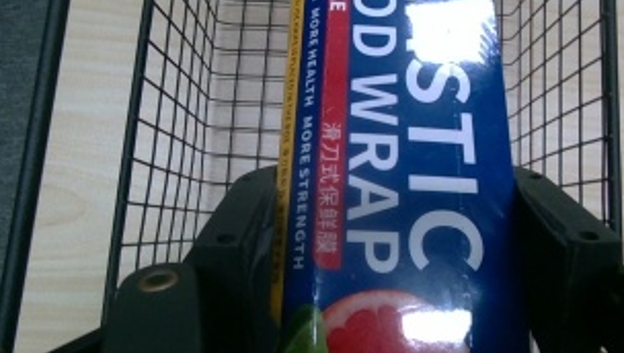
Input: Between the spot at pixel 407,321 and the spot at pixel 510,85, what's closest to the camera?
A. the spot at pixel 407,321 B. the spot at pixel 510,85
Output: A
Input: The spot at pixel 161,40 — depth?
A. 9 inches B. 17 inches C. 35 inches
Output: A
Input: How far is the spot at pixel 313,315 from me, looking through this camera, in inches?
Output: 3 inches
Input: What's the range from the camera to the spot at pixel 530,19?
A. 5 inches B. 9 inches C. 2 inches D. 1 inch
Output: B
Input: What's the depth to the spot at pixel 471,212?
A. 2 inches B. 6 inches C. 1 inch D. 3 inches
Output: D
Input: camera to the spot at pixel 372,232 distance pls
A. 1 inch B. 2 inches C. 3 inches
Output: C
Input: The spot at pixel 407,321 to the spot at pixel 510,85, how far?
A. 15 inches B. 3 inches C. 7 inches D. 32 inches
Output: C
